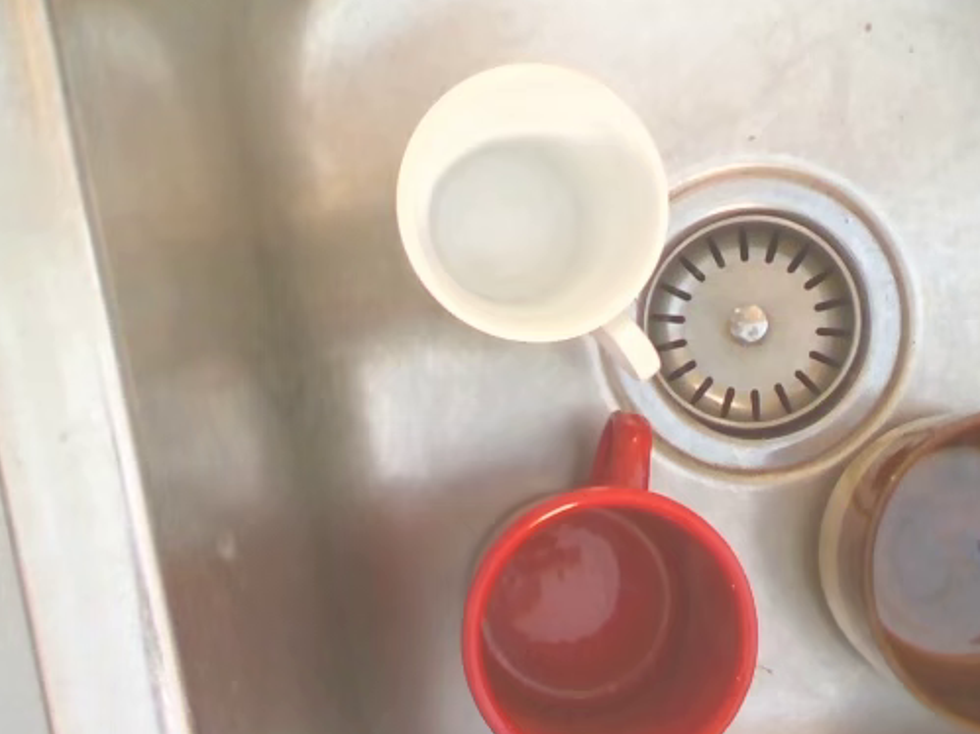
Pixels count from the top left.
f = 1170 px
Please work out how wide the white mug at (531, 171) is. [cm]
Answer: Roughly 8 cm.
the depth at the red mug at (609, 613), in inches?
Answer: Roughly 18 in.
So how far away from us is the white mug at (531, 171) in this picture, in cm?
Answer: Roughly 43 cm.
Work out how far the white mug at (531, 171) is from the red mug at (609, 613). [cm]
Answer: Roughly 17 cm.
